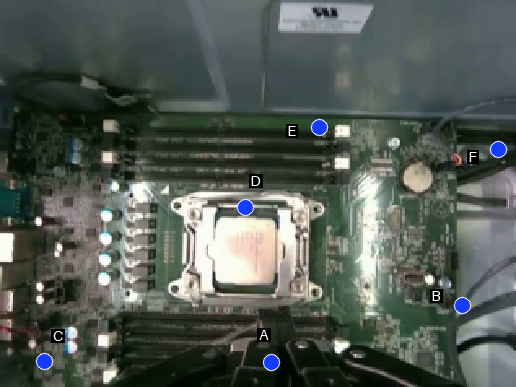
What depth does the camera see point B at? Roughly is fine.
about 19 cm
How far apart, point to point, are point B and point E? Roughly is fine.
about 14 cm
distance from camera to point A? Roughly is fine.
about 10 cm
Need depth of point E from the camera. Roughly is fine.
about 22 cm
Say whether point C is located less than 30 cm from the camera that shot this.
yes
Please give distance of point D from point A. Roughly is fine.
about 12 cm
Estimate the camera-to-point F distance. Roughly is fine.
about 23 cm
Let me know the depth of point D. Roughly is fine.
about 21 cm
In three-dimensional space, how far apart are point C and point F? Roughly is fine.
about 35 cm
